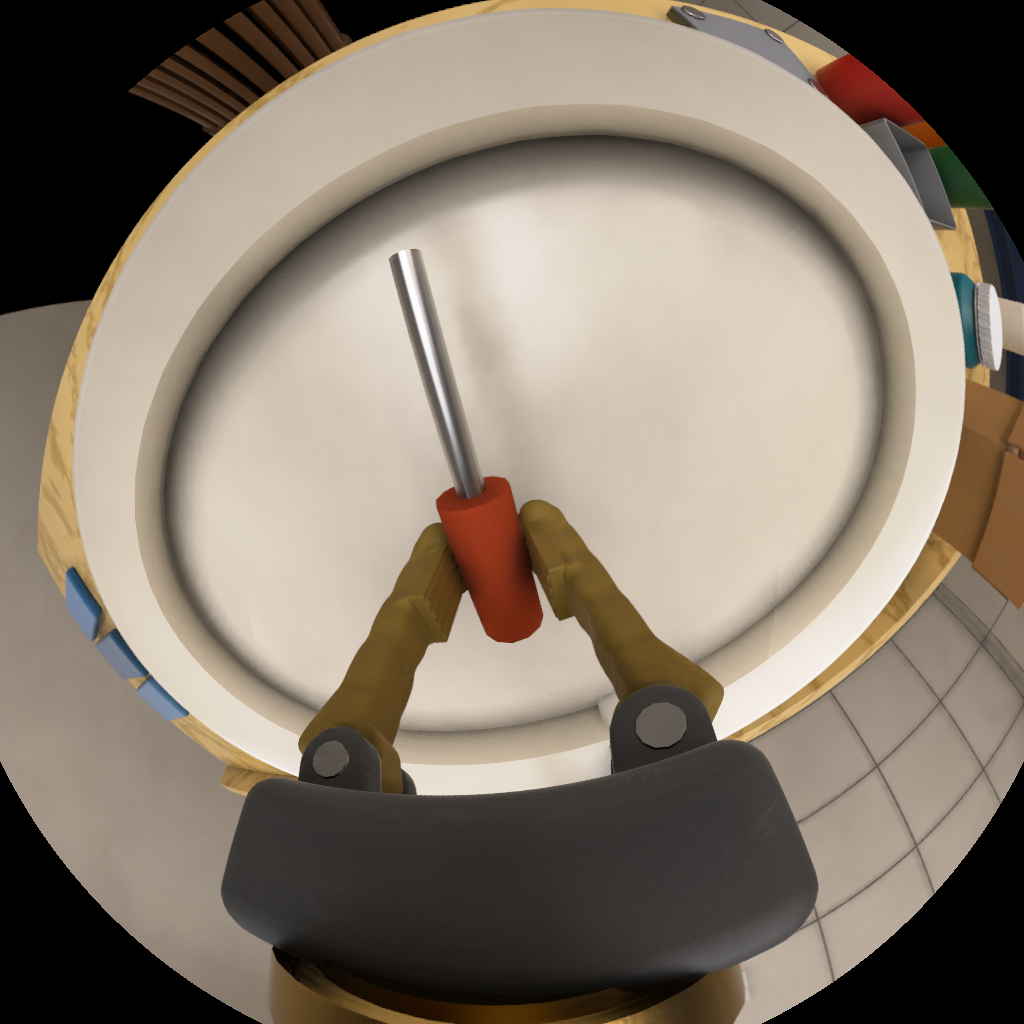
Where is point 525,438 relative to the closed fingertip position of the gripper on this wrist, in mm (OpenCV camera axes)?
(14, -51, 39)

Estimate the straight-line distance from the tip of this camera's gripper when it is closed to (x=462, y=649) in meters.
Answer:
0.142

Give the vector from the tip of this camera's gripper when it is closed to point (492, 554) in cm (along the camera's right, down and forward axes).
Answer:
(0.1, 0.1, -2.5)

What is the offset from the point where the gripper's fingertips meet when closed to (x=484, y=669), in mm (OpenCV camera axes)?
(-14, 112, 118)

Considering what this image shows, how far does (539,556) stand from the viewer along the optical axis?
105mm

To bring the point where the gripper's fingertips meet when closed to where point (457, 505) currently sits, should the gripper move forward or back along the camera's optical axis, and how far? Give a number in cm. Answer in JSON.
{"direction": "back", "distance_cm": 2.8}

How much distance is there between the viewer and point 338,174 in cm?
7.3

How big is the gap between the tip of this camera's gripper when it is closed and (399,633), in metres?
0.056

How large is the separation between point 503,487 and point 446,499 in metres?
0.020

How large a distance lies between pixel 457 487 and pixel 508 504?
1.7 centimetres

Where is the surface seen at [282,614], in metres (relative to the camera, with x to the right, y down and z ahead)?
(-0.183, 0.082, 0.224)

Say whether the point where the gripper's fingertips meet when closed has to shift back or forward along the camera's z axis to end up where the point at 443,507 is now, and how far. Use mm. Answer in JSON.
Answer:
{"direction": "back", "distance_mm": 27}

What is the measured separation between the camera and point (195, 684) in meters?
0.194

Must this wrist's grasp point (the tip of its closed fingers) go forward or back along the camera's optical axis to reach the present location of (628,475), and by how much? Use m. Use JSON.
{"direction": "forward", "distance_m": 0.050}

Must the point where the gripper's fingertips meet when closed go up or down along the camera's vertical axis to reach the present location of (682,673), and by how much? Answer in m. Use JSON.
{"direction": "down", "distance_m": 0.019}

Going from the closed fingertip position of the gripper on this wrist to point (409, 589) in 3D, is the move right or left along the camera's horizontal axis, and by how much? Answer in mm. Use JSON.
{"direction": "left", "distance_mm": 25}

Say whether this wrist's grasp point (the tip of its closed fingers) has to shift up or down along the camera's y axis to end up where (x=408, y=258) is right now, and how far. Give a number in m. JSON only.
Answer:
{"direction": "up", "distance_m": 0.085}

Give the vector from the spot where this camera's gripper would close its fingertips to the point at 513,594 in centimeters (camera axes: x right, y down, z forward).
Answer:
(0.8, 1.6, -1.6)

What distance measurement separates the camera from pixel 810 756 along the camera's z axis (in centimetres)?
62.0

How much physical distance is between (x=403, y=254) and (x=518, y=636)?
0.136 meters
